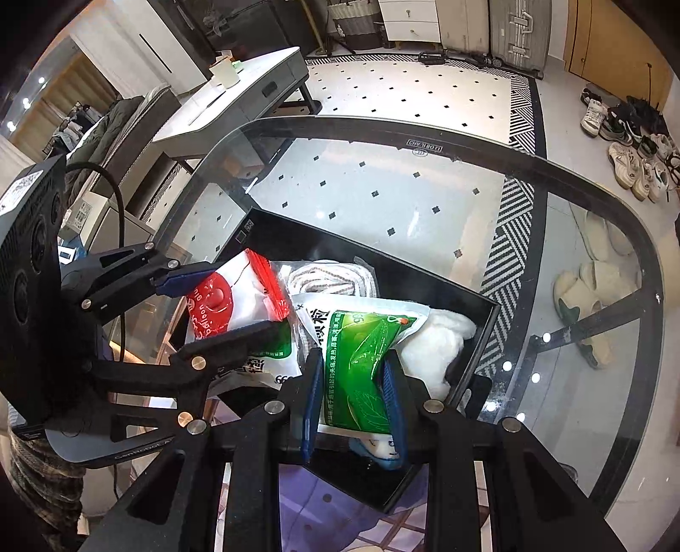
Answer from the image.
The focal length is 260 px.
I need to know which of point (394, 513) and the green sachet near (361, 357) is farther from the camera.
Point (394, 513) is the farther one.
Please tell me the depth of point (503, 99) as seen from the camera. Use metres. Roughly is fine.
Approximately 0.80m.
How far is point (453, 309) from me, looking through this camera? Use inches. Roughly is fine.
Somewhere near 5in.
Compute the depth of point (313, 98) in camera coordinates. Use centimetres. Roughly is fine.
It's roughly 107cm from the lens.
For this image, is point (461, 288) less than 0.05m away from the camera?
No.
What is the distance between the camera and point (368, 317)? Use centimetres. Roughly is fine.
Depth: 12cm.
